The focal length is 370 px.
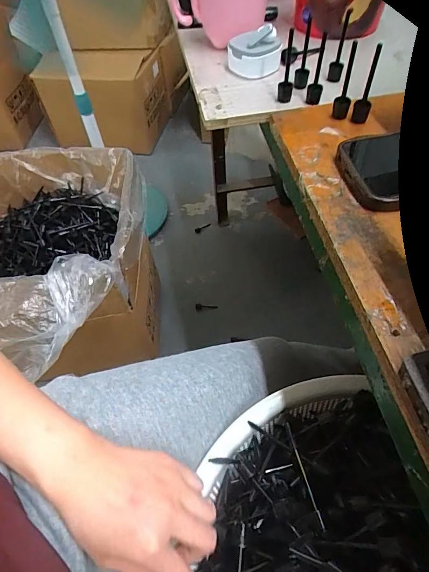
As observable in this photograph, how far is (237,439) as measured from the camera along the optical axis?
1.175ft

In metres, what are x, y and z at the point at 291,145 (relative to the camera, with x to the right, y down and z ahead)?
(0.069, -0.125, 0.329)

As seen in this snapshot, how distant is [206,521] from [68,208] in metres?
0.71

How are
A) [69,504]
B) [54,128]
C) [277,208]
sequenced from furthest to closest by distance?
[54,128], [277,208], [69,504]

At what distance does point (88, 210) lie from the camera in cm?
82.5

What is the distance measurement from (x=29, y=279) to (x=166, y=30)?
48.23 inches

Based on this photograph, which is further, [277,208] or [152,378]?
[277,208]

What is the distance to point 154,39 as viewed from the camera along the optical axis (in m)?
1.35

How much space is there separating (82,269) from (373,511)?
0.48 meters

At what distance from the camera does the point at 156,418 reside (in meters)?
0.34

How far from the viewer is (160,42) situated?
1384 mm

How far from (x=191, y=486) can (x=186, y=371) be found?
123mm

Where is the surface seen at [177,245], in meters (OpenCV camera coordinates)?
(-0.127, -0.136, 1.248)

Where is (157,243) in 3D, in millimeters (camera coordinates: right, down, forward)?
(-192, -143, 1245)

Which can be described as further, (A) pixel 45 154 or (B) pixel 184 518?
(A) pixel 45 154

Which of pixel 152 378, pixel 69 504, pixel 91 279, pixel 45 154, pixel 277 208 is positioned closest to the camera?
pixel 69 504

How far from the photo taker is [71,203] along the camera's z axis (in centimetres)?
81.8

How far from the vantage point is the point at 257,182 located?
1179mm

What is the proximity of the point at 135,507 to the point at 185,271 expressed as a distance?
95.9 cm

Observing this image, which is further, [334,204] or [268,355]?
[268,355]

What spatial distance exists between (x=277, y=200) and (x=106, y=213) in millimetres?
498

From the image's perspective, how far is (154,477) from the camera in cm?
27.1

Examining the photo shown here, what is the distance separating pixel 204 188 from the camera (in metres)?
1.40
